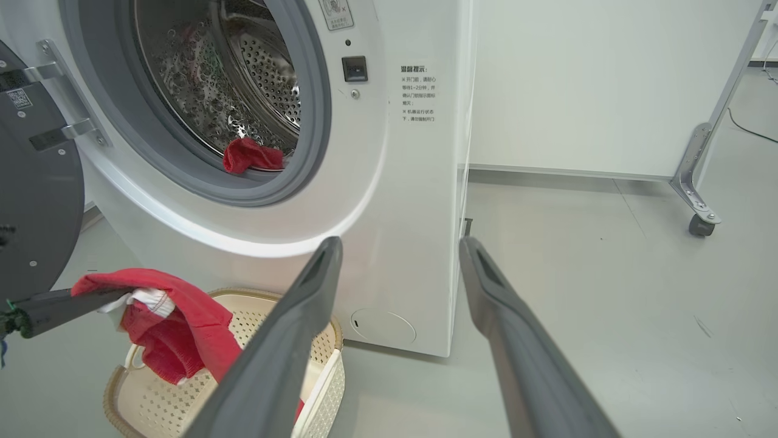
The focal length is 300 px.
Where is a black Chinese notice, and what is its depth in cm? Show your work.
Location: (417, 79)
Edge pixels: (400, 94), (436, 93)
Size in pixels = sqrt((436 - 400)^2 + (94 - 93)^2) = 36 px
Physical size: about 3.0 cm
Distance = focal length * physical size / size in pixels = 300 * 3.0 / 36 = 25.0 cm
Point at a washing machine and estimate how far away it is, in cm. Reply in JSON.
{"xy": [328, 78], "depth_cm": 27.9}
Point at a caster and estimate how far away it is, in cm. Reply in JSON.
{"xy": [701, 229], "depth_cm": 67.5}
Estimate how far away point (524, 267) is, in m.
0.674
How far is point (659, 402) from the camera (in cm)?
42.5
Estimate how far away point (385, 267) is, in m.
0.390
